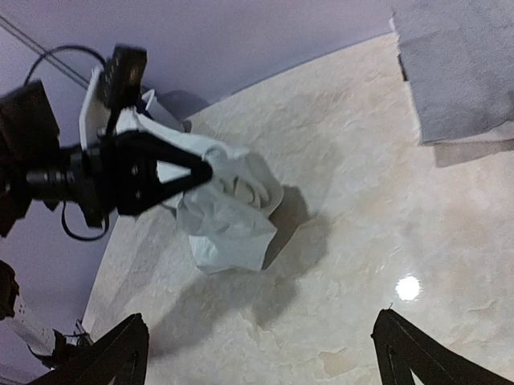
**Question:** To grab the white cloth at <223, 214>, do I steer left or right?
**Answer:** left

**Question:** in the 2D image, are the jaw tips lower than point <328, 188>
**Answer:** yes

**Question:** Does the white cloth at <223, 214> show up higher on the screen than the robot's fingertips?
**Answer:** yes

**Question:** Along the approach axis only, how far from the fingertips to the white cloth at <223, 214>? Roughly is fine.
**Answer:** about 7 inches

